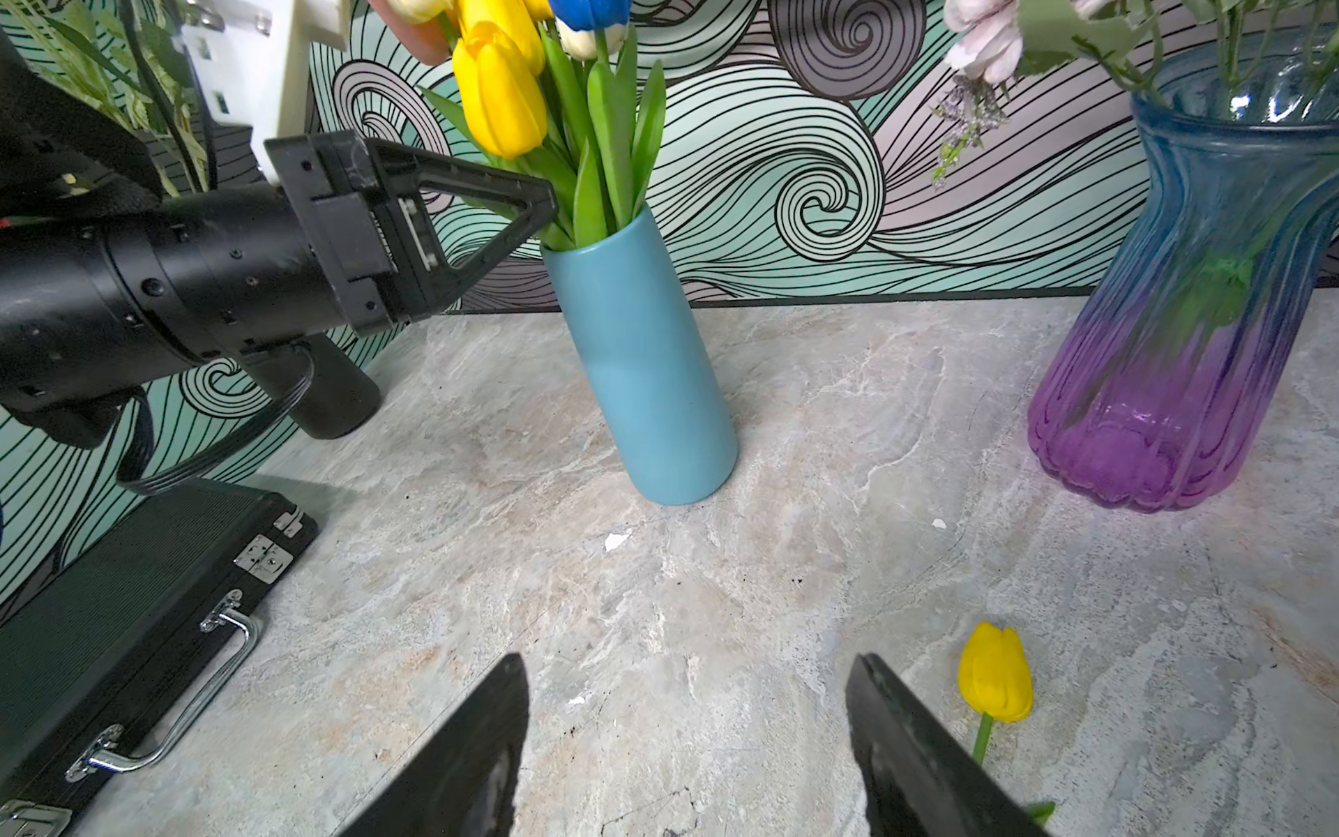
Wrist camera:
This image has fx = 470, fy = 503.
Prompt: I'm about to grab the blue vase at <616, 280>. How wide is it? Roughly is fine. Write numbers in words.
Response: eight centimetres

Prompt: What distance is there between the blue vase at <616, 280> and the yellow tulip bud at <992, 672>? Roughly is fine. Write numbers in words.
Response: twenty-nine centimetres

